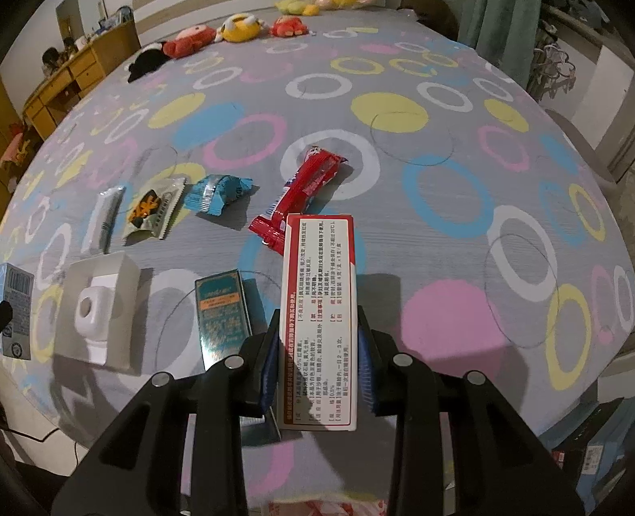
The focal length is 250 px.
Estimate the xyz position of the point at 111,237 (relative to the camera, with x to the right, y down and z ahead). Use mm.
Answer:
(-233, -22, 210)

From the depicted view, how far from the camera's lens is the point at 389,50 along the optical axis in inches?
17.12

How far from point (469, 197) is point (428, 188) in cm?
4.7

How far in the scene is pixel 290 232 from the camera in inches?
4.55

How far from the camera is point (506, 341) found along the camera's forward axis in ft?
0.492

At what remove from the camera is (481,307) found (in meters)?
0.165

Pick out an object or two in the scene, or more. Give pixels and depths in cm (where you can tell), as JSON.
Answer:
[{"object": "white sachet", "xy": [103, 222]}, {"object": "white open box", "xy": [97, 310]}, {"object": "orange-and-white packet", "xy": [154, 209], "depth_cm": 20.5}, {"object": "red wrapper", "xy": [307, 193], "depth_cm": 20.0}, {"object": "blue wrapper", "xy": [218, 193], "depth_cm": 19.2}, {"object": "blue carton", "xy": [17, 309]}]

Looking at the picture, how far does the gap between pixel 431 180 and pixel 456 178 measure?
1.30 inches

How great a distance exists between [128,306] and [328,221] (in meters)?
0.183

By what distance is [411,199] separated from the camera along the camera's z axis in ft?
0.708

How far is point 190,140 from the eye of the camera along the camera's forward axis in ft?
0.903

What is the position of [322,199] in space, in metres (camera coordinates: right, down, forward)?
(0.004, -0.052, 0.219)

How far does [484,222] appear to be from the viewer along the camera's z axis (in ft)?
0.662

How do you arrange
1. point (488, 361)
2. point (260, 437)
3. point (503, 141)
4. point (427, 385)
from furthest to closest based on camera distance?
point (503, 141) > point (488, 361) > point (260, 437) > point (427, 385)

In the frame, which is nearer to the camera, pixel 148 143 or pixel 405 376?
pixel 405 376

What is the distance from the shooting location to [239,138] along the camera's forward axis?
26.8cm

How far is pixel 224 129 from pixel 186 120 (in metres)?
0.096

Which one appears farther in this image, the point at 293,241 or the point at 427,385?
the point at 293,241
